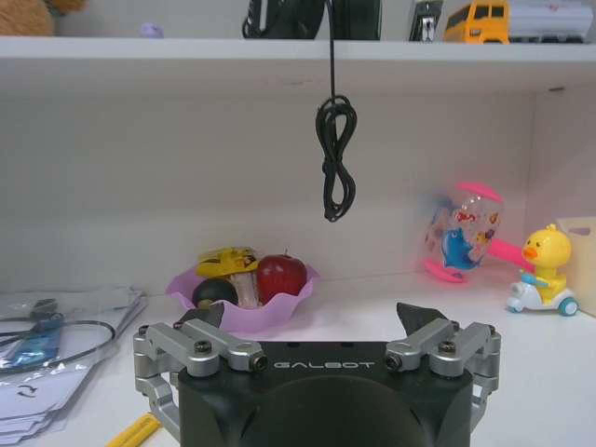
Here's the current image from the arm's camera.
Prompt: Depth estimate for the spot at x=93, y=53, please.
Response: Roughly 341 mm.

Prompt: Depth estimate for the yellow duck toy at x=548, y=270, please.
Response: Roughly 513 mm.

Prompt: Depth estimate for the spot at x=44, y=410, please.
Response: Roughly 332 mm.

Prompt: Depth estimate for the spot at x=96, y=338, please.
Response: Roughly 454 mm.

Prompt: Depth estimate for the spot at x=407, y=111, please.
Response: Roughly 644 mm.

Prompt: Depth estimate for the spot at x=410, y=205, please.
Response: Roughly 680 mm.

